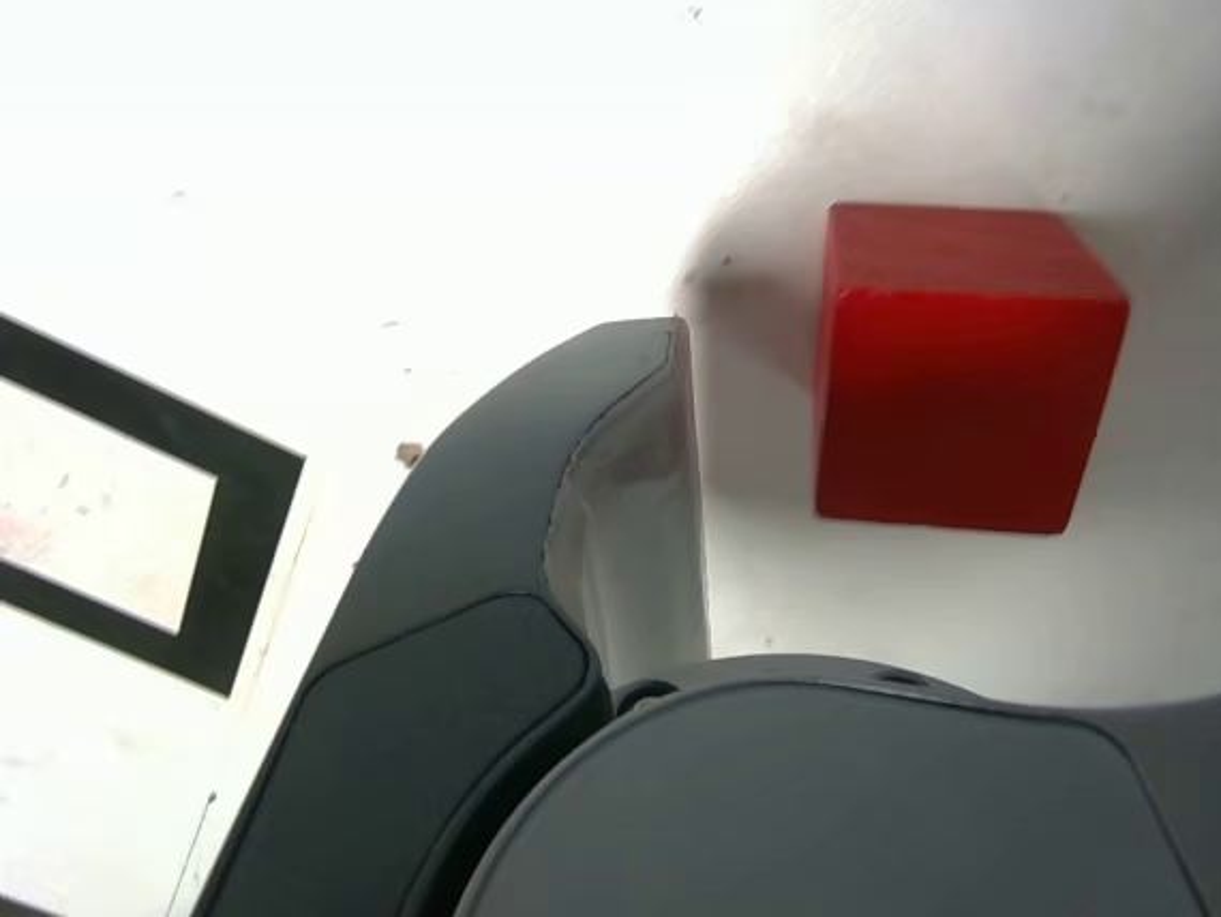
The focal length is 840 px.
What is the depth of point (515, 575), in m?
0.077
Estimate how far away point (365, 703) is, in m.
0.068
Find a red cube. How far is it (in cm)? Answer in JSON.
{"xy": [967, 382], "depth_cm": 11.9}
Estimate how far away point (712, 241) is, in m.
0.155
